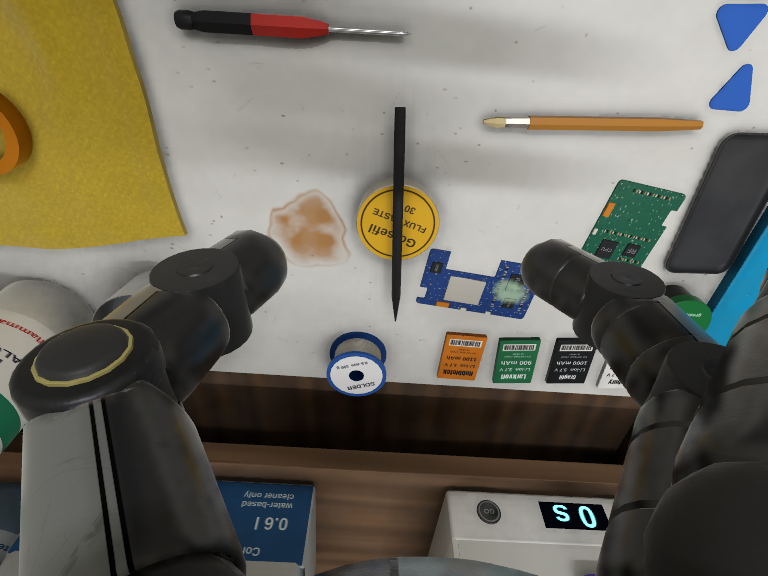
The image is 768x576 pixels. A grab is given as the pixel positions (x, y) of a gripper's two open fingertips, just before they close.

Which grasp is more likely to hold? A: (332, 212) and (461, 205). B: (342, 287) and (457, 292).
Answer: A

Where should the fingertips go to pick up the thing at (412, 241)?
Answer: [[345, 235], [452, 200]]

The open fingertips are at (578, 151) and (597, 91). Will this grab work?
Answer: Yes

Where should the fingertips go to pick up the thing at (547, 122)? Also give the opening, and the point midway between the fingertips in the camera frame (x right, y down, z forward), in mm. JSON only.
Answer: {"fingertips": [[584, 147], [598, 96]], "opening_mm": 30, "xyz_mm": [124, -99, 260]}

